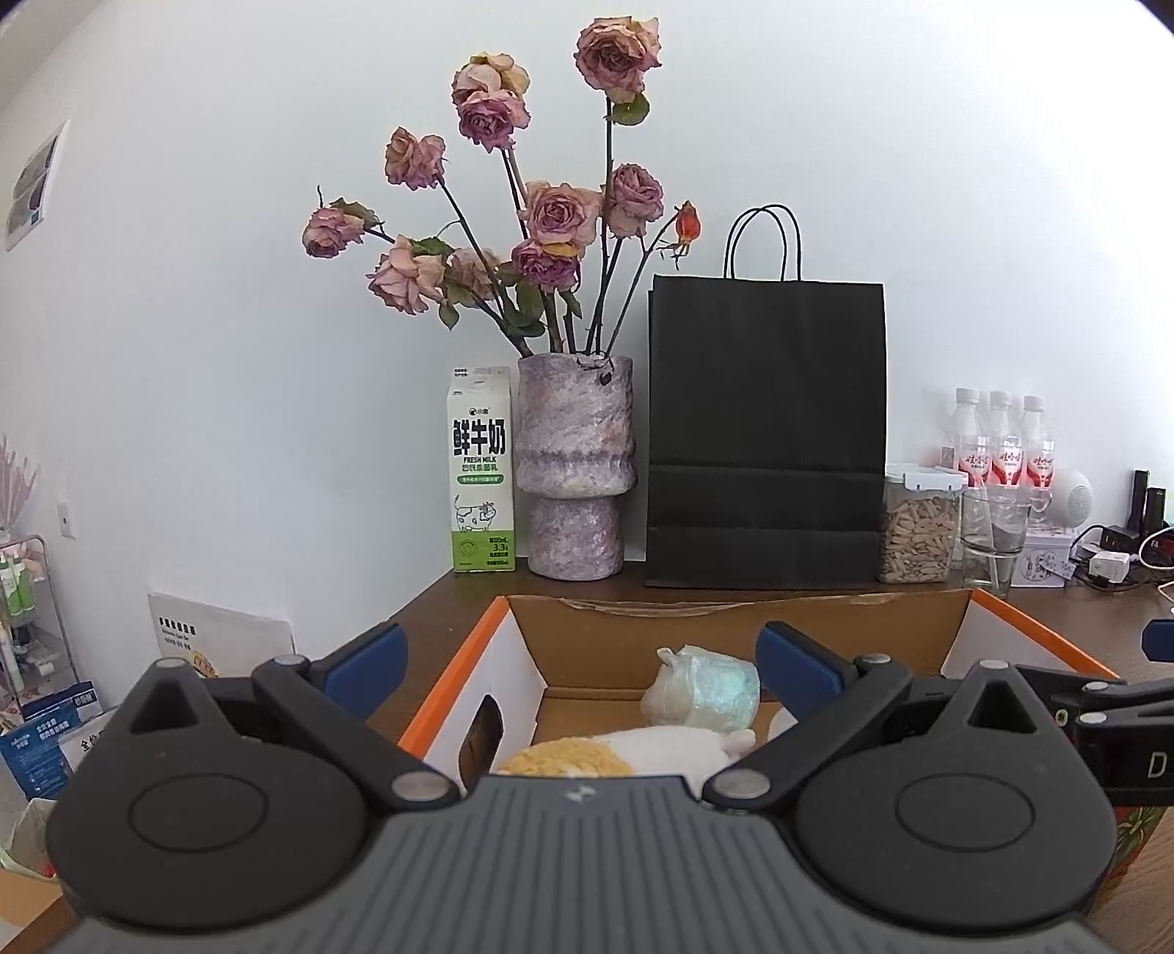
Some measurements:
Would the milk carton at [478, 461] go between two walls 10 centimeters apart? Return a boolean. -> true
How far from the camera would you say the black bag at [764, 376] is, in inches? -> The camera is 21.6 inches from the black bag at [764, 376].
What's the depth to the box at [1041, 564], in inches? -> Roughly 19.0 inches.
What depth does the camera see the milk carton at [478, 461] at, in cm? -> Its depth is about 61.8 centimeters.
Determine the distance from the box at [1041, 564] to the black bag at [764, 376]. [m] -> Best guess: 0.422 meters.
